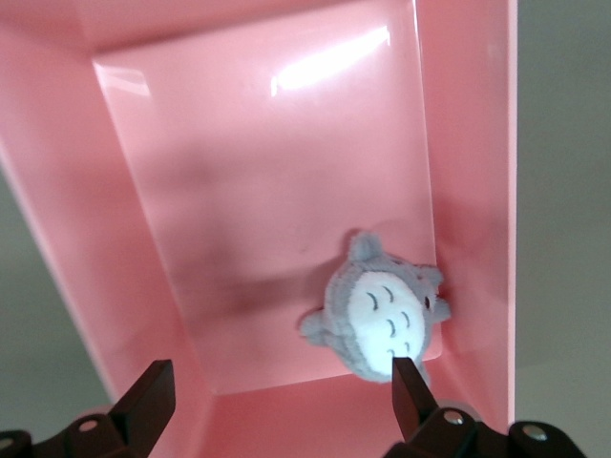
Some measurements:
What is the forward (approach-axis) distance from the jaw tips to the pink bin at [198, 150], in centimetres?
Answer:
Approx. 11.5cm.
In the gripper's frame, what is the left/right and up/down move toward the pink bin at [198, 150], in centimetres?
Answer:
6.7cm left, 10.5cm up.
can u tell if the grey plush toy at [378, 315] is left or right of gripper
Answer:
Right.
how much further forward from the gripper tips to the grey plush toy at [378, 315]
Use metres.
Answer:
Approx. 0.072m.
